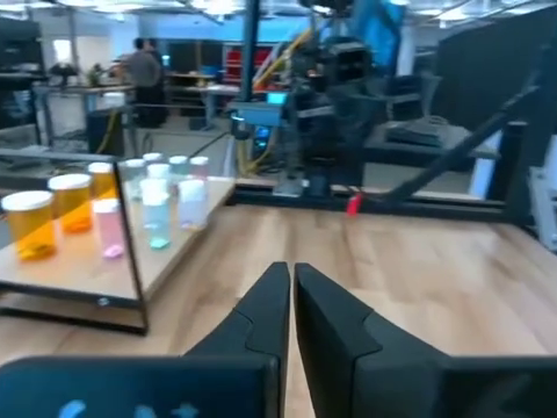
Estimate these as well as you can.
How far is the spot at (431, 326) from me, looking through this camera (cm)? Round it. Tell me briefly.
Answer: Looking through the camera, the spot at (431, 326) is about 39 centimetres away.
Is the spot at (301, 271) located more distant from the camera compared to the spot at (388, 276)? (yes/no)
Answer: No
How far back from the lens is the spot at (535, 314) (cm)? Round it. Tell me briefly.
Answer: Along the camera's viewing axis, the spot at (535, 314) is 42 centimetres out.
Less than 99 centimetres between the lens and the spot at (468, 319)? (yes/no)
Answer: Yes
Find the distance between the spot at (448, 244) and the camera. In cm, please. Round it. Tell me briefly.
Answer: From the viewpoint of this photo, the spot at (448, 244) is 59 centimetres away.
